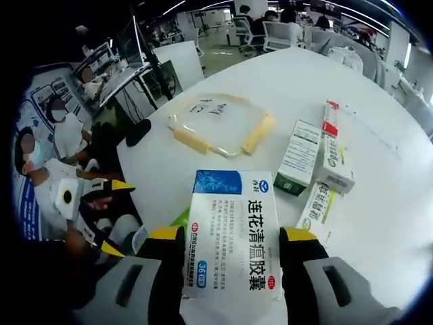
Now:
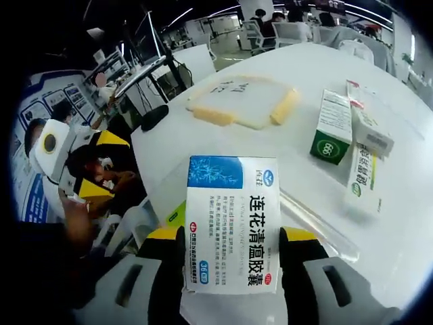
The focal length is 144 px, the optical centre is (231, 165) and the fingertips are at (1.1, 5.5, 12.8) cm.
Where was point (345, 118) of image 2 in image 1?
[309, 158]
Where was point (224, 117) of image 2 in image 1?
[201, 142]
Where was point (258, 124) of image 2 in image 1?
[230, 154]
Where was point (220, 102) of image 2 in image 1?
[198, 124]
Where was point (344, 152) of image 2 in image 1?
[302, 190]
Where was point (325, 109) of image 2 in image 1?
[291, 147]
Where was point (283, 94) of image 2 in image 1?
[258, 121]
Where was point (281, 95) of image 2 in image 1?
[256, 121]
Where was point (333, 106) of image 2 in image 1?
[301, 143]
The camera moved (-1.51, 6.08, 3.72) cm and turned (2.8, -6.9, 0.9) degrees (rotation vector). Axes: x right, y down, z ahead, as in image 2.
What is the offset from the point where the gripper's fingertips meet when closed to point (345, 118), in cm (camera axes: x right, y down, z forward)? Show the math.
In image 1: (309, 158)
Lens distortion: too large to triangulate
Depth by eye ≈ 14.5 cm
Right of the camera ≈ 15.8 cm
Down from the camera ≈ -6.4 cm
From the fingertips = (right, down, depth) − fingertips = (15.8, -6.4, 14.5) − (1.1, 5.5, 12.8) = (14.7, -11.9, 1.7) cm
If I closed now, would that point be between the fingertips? no
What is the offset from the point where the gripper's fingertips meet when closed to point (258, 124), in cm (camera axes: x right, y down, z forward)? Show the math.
In image 1: (230, 154)
Lens distortion: small
Without the rotation = (230, 154) rotated by (-2.8, 6.9, -0.9) degrees = (247, 161)
Shift in y = 161 − 124 = 37 px
Pixels from centre = 161 − 165 = -4 px
Depth = (focal length × move down − pixels from centre × move ahead) / shift = (144 × 6.08 − (-4) × 3.72) / 37 = (875.52 − (-14.88)) / 37 = 890.4 / 37 = 24.1 cm
Right of the camera ≈ 4.6 cm
Down from the camera ≈ -7.0 cm
From the fingertips = (right, down, depth) − fingertips = (4.6, -7.0, 24.1) − (1.1, 5.5, 12.8) = (3.5, -12.5, 11.3) cm
If I closed now, would that point be between the fingertips? no
